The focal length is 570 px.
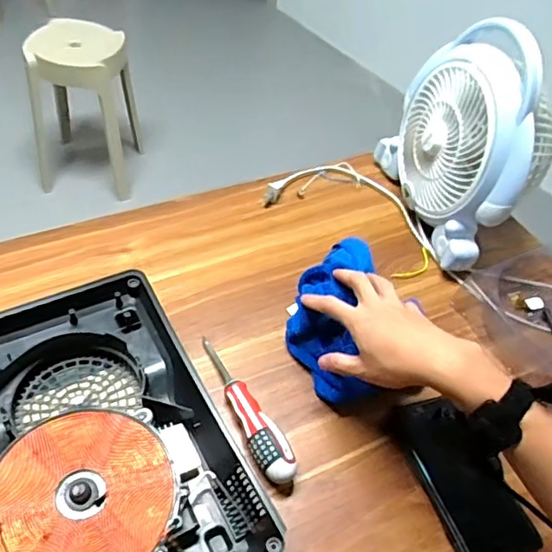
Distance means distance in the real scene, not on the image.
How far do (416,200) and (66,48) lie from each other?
1.284 meters

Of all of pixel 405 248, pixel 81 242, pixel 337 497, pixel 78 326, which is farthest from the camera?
pixel 405 248

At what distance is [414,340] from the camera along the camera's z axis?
49.2cm

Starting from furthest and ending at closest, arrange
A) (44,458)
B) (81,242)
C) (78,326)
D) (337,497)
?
1. (81,242)
2. (78,326)
3. (337,497)
4. (44,458)

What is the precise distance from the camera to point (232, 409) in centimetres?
57.4

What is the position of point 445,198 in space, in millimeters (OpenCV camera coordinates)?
(221, -101, 754)

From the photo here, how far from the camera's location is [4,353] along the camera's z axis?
0.558 meters

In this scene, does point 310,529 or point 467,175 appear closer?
point 310,529

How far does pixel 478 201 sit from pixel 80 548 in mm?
575

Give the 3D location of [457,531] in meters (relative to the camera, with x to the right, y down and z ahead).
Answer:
(0.166, 0.235, 0.519)

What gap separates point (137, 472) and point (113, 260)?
0.306 metres

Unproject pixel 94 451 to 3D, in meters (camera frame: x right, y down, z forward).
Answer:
(-0.158, 0.154, 0.486)

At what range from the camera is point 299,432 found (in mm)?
575

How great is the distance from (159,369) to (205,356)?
6.9cm

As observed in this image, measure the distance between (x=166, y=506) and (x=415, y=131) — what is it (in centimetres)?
60.0

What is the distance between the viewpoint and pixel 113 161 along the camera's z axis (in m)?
1.790

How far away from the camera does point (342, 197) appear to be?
0.847m

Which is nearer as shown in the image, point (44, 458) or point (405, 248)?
point (44, 458)

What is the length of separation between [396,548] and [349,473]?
0.078 m

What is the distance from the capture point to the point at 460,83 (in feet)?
2.386

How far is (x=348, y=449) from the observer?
22.54 inches

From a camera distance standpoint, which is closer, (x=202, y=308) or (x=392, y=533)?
(x=392, y=533)

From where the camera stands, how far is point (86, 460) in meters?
0.480
